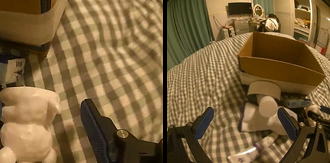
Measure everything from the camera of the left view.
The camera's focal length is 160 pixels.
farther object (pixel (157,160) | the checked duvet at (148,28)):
the checked duvet at (148,28)
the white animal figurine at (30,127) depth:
10.9 centimeters
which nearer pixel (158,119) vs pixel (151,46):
pixel (158,119)
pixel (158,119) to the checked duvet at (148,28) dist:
12.0 centimeters
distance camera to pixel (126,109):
15.0 centimeters
